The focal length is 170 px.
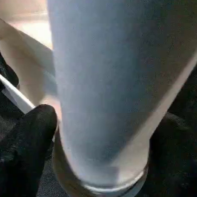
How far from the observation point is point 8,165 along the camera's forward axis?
5.8 cm

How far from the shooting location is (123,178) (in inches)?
3.08

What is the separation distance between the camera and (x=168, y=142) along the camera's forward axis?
0.243 feet

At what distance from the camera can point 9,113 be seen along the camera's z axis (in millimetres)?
198

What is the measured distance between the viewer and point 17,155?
2.46 inches

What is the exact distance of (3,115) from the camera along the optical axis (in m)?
0.194
